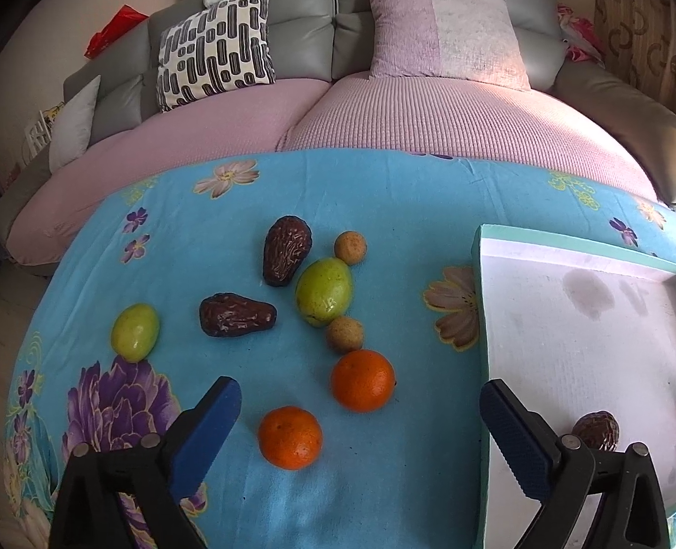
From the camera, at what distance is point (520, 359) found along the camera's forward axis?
0.511 feet

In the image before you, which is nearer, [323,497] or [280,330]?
[323,497]

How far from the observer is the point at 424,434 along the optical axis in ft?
0.46

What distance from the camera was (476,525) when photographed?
99 mm

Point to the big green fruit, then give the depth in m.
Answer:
(325, 291), 0.182 m

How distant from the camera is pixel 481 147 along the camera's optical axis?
1.127 feet

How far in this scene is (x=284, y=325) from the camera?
200mm

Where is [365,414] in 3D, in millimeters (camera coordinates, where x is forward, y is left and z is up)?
(154, -16, -82)

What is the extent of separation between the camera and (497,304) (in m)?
0.18

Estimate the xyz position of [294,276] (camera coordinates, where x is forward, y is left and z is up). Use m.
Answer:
(0.226, 0.034, -0.001)

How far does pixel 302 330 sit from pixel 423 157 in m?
0.25

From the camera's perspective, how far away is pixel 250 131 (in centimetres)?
46.1

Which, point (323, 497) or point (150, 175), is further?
point (150, 175)

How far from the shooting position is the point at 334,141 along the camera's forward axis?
15.60 inches

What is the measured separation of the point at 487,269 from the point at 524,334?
5.9 cm

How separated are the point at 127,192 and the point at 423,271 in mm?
452

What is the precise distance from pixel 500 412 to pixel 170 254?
29.8 centimetres

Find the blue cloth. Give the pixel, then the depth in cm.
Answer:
[400,189], 27.6 cm

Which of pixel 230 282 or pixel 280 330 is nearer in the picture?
pixel 280 330
